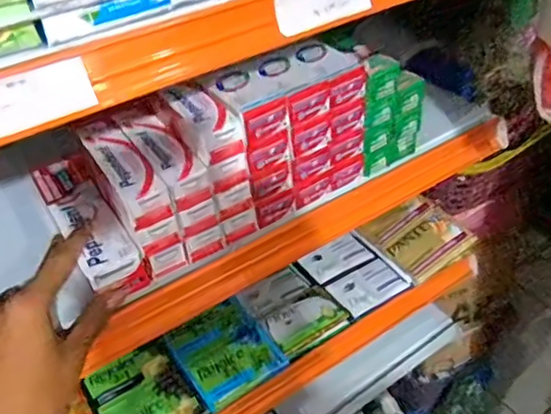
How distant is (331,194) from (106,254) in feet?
0.682

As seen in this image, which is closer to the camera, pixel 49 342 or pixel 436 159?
pixel 49 342

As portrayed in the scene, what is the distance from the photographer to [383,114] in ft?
1.640

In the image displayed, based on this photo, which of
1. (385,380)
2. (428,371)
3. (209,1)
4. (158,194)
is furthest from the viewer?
(428,371)

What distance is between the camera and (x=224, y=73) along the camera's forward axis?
1.545ft

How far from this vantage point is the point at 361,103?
1.576ft

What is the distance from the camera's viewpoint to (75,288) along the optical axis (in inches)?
17.73

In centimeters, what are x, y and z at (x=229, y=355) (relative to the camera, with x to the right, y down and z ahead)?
(-4.9, 15.6, 60.3)

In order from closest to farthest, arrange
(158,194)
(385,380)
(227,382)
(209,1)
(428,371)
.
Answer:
(209,1) → (158,194) → (227,382) → (385,380) → (428,371)

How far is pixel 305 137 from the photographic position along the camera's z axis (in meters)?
0.462

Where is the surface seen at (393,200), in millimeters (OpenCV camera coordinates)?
(133, -7, 643)

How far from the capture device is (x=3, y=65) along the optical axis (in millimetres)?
311

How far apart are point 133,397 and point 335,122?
13.15 inches

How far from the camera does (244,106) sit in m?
0.417

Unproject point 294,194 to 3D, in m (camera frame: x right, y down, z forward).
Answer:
(0.016, -0.011, 0.490)

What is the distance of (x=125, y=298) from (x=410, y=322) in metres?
0.496

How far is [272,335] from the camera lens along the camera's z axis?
2.043 feet

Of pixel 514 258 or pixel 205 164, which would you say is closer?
pixel 205 164

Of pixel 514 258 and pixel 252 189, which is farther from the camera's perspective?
pixel 514 258

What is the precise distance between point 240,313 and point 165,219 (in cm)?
25.5

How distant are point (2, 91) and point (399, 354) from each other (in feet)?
2.168

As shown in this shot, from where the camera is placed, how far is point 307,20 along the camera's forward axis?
1.290ft

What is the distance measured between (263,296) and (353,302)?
106 millimetres
